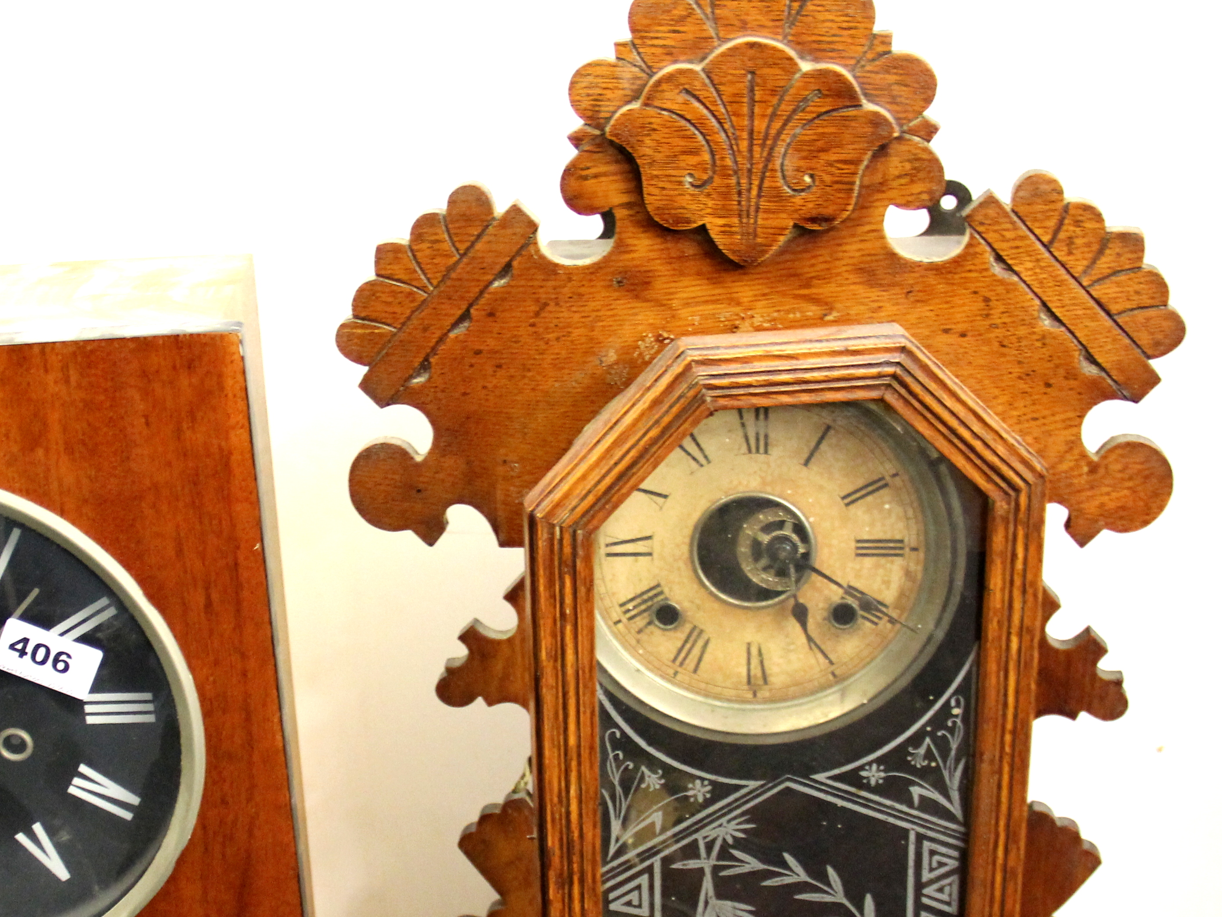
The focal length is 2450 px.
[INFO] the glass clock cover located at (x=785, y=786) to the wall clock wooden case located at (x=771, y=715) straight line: 3cm
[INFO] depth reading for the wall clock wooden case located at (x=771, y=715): 101cm
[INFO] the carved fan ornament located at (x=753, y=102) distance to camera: 93cm
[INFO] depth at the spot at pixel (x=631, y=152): 94cm
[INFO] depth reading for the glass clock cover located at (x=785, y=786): 102cm
